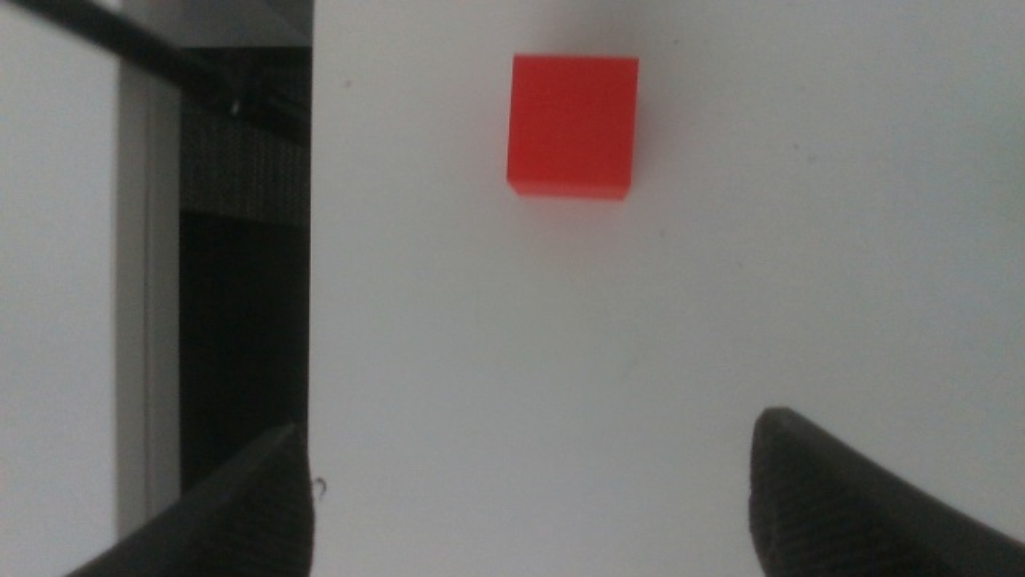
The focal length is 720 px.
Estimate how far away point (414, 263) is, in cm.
33.4
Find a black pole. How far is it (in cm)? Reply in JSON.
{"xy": [221, 88], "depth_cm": 38.7}
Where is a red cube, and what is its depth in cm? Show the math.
Pixel: (574, 90)
Edge pixels: (509, 123), (632, 129)
Size in pixels = sqrt((632 - 509)^2 + (129 - 123)^2) = 123 px
Physical size ≈ 4.6 cm
Depth = focal length * physical size / size in pixels = 720 * 4.6 / 123 = 26.9 cm
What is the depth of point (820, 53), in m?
0.312
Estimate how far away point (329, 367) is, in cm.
34.0
